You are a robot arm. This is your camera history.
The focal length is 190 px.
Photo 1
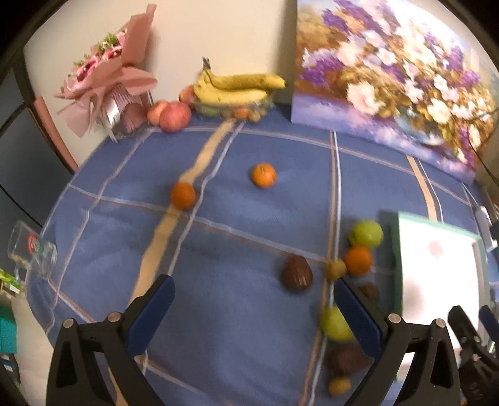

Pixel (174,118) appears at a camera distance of 0.349m.
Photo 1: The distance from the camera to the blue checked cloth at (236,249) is 0.233m.
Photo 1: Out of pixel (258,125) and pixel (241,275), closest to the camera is pixel (241,275).
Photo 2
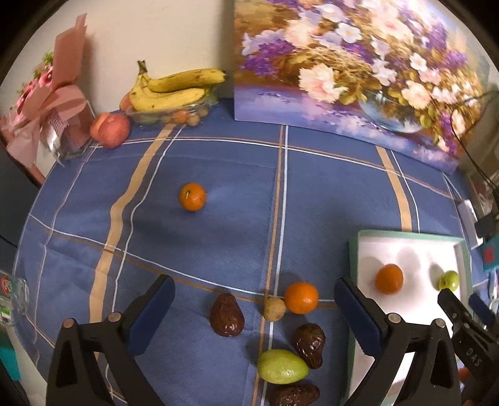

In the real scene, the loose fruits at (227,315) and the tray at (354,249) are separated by 0.157m, point to point.
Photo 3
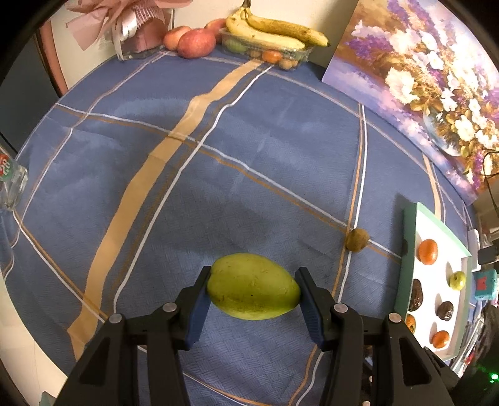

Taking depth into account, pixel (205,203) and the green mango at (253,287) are 0.108m apart.
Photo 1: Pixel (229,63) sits 0.352m from the camera.
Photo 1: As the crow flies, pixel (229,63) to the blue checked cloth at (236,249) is 0.438m.
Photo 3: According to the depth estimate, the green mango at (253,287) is 0.090m from the camera.
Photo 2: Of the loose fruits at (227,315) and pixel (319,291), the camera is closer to the loose fruits at (227,315).
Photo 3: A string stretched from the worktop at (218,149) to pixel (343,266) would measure 0.182m.
